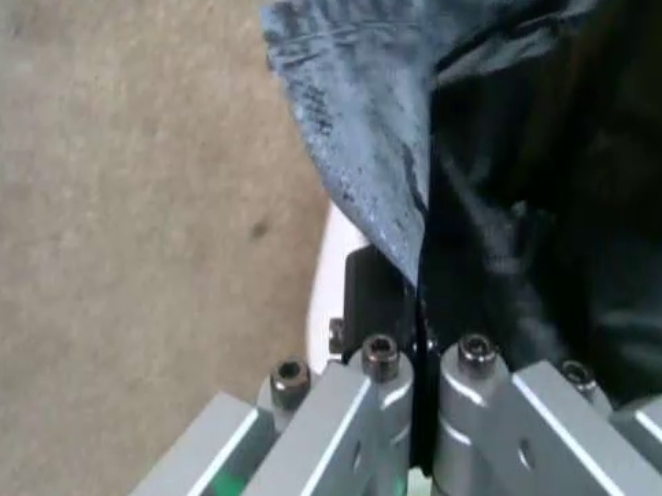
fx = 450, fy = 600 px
Depth-wise, the spot at 209,78 or the spot at 33,322: which comes first? Return JSON. -> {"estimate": "spot at 33,322"}
Say the depth of the spot at 251,351. (in centimeters) Return JSON. -> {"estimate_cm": 39.8}
I'd like the distance from the camera to the spot at 361,339. (in centimeters) Return JSON. -> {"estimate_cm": 9.9}
